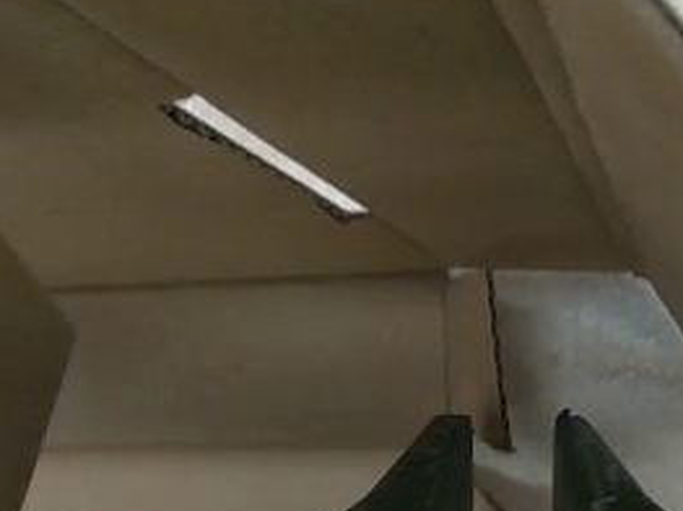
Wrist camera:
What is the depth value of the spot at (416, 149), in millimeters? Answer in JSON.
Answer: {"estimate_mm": 101}
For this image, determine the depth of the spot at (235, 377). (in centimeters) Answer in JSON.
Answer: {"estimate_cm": 18.9}
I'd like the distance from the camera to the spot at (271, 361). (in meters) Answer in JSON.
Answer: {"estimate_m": 0.187}
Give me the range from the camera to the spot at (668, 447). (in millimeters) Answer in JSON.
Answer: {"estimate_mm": 163}
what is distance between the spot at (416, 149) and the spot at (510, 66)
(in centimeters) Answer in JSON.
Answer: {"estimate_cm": 2.5}
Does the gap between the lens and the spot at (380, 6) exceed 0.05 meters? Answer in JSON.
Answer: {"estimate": true}
